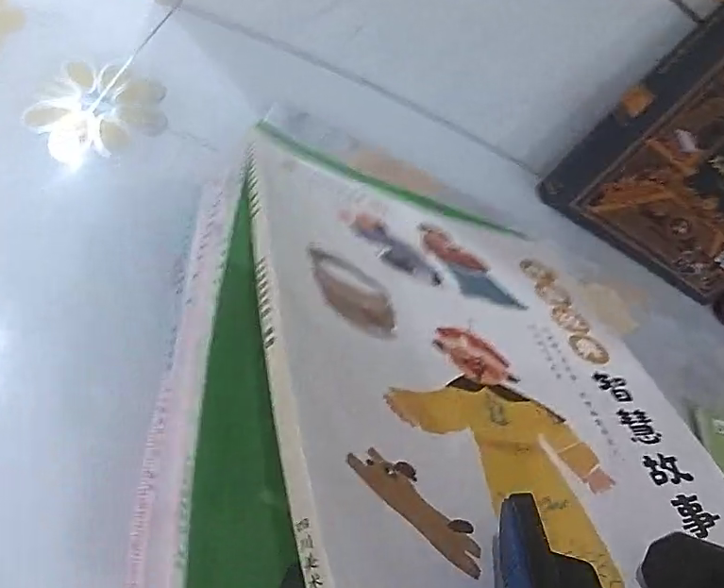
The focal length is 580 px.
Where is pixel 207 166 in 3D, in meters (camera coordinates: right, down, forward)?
(-0.074, -0.061, 0.265)

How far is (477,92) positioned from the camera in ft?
1.211

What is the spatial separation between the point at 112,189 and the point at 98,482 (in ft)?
0.413

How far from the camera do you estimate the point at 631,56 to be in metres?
0.329

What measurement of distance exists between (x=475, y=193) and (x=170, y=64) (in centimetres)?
20.1

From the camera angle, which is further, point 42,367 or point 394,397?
point 42,367

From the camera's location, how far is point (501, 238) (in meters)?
0.280

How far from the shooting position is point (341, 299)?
6.47 inches

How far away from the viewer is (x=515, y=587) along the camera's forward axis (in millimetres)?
90

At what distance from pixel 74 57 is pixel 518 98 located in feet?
0.915

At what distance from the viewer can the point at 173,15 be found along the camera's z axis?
0.322 meters

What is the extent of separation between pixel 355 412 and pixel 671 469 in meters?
0.115

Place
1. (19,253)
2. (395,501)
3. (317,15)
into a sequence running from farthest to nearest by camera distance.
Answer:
(317,15) > (19,253) > (395,501)

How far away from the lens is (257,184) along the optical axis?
19.5cm

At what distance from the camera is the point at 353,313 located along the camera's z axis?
0.532 ft

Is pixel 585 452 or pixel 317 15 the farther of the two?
pixel 317 15

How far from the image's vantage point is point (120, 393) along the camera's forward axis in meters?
0.187

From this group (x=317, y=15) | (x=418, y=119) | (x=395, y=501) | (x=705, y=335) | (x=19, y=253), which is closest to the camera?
(x=395, y=501)

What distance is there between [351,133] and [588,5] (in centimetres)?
16.7

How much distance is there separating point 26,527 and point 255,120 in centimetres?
22.7

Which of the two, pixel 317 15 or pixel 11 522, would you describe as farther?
pixel 317 15

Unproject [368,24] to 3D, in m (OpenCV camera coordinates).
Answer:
(0.000, -0.170, 0.337)

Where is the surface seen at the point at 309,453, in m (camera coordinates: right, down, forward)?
(-0.011, 0.031, 0.110)
